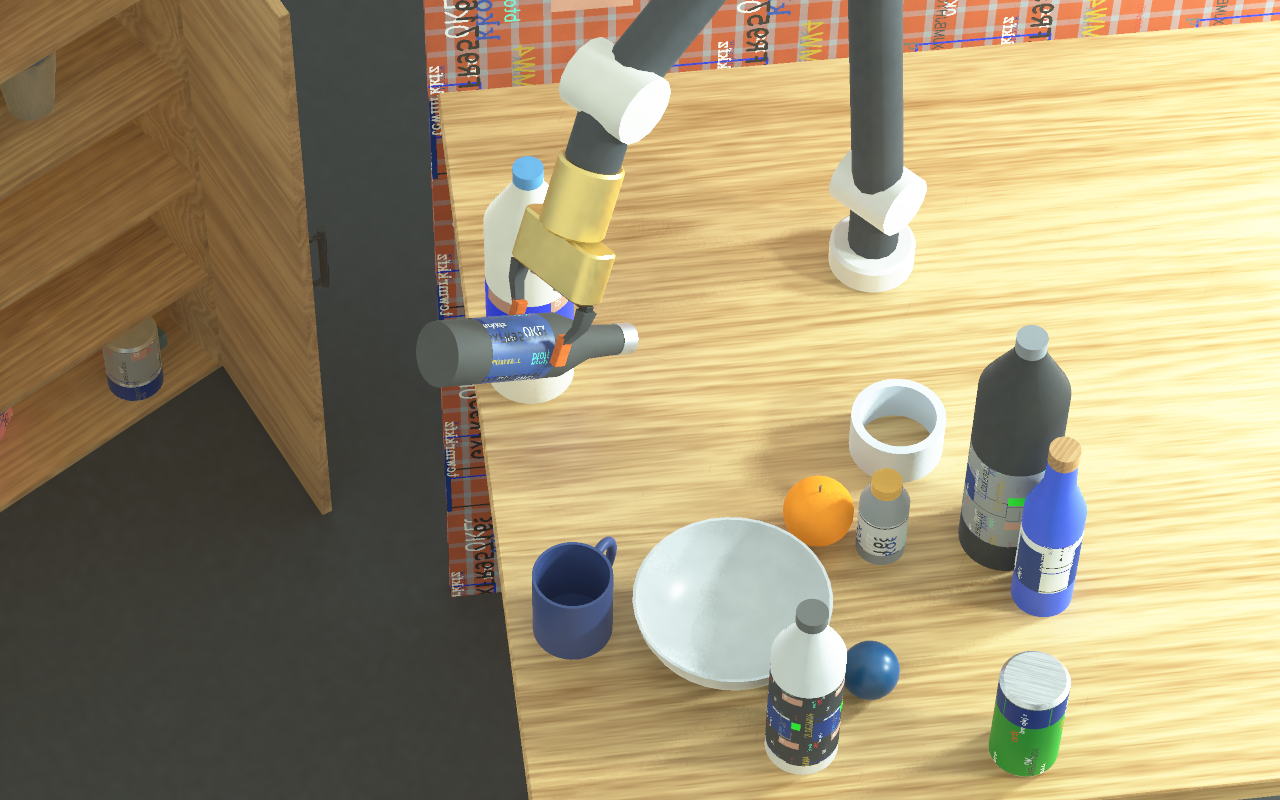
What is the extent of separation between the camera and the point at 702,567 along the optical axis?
3.715 m

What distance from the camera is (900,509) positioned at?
3.690 metres

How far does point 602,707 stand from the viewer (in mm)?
3641

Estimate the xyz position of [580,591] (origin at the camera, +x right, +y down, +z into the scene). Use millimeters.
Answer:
(-58, 186, 3712)

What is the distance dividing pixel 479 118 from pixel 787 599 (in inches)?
27.89

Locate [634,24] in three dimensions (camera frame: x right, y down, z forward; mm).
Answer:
(-5, -332, 3385)

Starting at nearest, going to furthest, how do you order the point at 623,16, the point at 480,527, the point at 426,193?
1. the point at 623,16
2. the point at 480,527
3. the point at 426,193

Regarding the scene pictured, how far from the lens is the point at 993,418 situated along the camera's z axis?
3572 mm

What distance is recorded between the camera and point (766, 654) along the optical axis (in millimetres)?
3675

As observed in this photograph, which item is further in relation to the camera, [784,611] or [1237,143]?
[1237,143]

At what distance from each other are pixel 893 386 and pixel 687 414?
21.0 cm

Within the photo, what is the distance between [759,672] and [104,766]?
1.316 meters

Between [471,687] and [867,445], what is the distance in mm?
1140

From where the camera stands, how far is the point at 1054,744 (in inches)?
140.51

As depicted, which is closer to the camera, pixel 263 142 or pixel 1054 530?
pixel 1054 530

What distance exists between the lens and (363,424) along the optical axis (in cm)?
503.7

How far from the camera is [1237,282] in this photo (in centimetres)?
397.4
